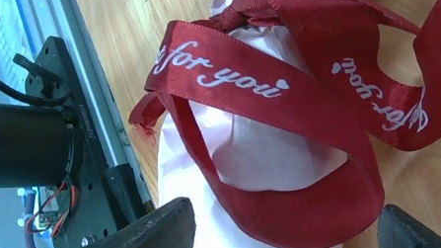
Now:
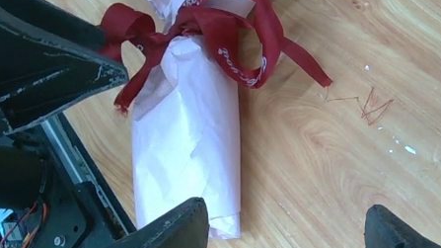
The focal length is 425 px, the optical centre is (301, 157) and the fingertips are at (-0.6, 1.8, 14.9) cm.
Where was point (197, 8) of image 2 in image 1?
out of view
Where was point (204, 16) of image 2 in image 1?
[293, 3]
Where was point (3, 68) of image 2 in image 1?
out of view
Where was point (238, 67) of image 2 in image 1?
[374, 81]
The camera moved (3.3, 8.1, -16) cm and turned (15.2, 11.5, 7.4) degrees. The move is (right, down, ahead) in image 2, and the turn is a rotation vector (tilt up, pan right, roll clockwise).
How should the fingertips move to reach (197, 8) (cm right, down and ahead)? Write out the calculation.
In image 1: out of view, so can't triangulate
Depth by eye ≈ 29.2 cm
Right of the camera = (x - centre x) * depth / focal length = (197 - 301) * 29.2 / 425 = -7.1 cm
Down from the camera = (y - centre y) * depth / focal length = (8 - 157) * 29.2 / 425 = -10.2 cm
From the fingertips = (right, down, depth) - fingertips = (-7.1, -10.2, 29.2) - (-0.6, 1.8, 14.9) = (-6.5, -12.0, 14.3) cm
Is that point where the fingertips would close? no
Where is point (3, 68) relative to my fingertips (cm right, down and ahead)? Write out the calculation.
In image 1: out of view, so can't triangulate
Depth by eye ≈ 23.6 cm
Right of the camera ≈ -16.8 cm
Down from the camera ≈ -5.0 cm
From the fingertips = (right, down, depth) - fingertips = (-16.8, -5.0, 23.6) - (-0.6, 1.8, 14.9) = (-16.2, -6.8, 8.7) cm
Is that point where the fingertips would close? no
